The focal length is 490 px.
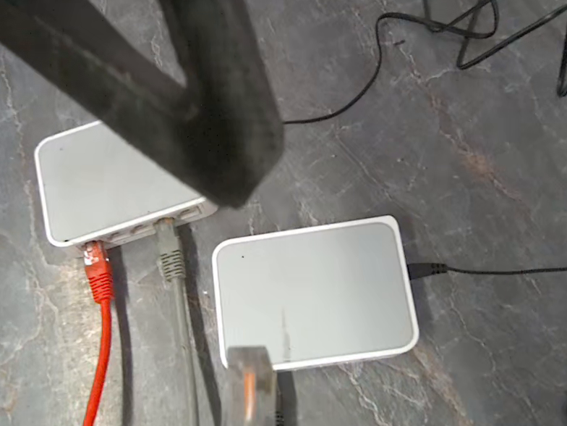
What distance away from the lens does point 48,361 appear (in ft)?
0.898

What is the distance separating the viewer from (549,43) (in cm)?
33.1

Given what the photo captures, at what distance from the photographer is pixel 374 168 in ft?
1.008

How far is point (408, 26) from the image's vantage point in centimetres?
34.0

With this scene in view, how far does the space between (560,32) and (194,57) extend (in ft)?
1.106

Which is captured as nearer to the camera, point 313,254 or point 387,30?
point 313,254

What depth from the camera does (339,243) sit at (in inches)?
10.57

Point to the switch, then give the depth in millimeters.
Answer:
(316,292), 260 millimeters

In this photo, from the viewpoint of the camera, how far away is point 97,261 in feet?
0.912

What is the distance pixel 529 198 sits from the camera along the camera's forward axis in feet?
0.974

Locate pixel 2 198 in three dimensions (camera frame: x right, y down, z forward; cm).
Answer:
(-18.6, -0.9, 31.0)

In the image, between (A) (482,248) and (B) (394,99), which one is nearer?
(A) (482,248)

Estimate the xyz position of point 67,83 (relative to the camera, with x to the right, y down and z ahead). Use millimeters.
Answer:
(-38, -21, 85)

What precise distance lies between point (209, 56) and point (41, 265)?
0.274 m

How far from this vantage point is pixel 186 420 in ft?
0.854

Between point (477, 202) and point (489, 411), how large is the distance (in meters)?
0.111

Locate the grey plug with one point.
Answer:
(251, 421)

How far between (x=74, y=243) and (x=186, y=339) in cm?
8.5

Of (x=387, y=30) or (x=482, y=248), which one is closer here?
(x=482, y=248)
